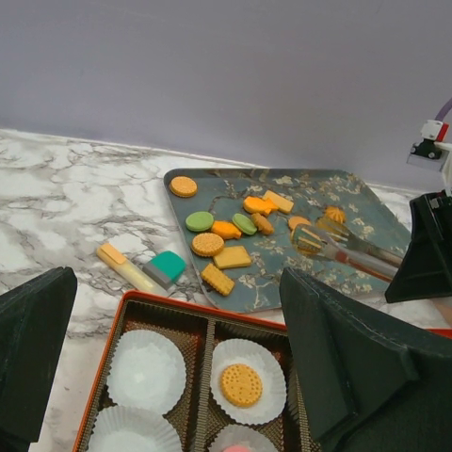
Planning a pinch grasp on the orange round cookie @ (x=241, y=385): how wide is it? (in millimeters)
About 49 mm.
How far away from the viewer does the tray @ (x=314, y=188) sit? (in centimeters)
About 75.5 cm.
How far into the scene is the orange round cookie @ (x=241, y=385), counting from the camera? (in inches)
About 16.2 in.
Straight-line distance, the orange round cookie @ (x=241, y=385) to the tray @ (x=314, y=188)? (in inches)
About 18.6 in.
